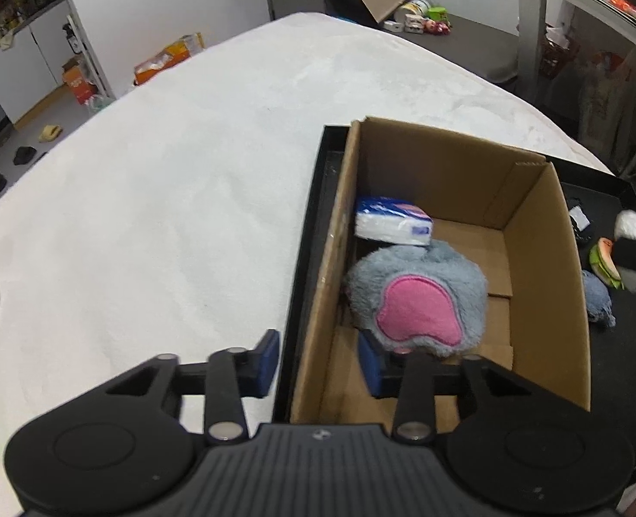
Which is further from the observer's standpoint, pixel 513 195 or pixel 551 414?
pixel 513 195

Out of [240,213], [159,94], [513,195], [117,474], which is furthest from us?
[159,94]

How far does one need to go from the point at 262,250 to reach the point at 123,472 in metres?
0.246

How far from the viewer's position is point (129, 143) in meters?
0.399

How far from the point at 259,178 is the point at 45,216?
0.343 metres

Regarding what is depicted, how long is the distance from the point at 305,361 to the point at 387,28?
0.768m

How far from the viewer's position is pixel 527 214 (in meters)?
0.216

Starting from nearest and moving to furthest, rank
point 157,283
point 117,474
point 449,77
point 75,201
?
point 117,474 → point 157,283 → point 75,201 → point 449,77

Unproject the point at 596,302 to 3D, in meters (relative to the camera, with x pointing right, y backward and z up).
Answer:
(0.254, -0.210, -0.039)

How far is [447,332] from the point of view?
169mm

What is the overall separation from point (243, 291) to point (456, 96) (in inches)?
15.03

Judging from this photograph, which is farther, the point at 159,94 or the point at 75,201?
the point at 159,94

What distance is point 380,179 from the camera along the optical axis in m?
0.249

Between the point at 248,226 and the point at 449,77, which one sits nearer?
the point at 248,226

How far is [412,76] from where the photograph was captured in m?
0.417

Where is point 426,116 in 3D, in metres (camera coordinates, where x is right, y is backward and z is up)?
(0.138, -0.365, 0.180)

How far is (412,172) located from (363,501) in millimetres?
232

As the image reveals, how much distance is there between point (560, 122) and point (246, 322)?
3.080ft

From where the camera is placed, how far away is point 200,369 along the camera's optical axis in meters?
0.092

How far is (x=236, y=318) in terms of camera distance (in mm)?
252

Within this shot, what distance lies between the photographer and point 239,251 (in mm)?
284

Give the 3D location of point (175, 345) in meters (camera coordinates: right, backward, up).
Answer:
(-0.118, -0.242, -0.072)

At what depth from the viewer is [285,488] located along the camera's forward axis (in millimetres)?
44
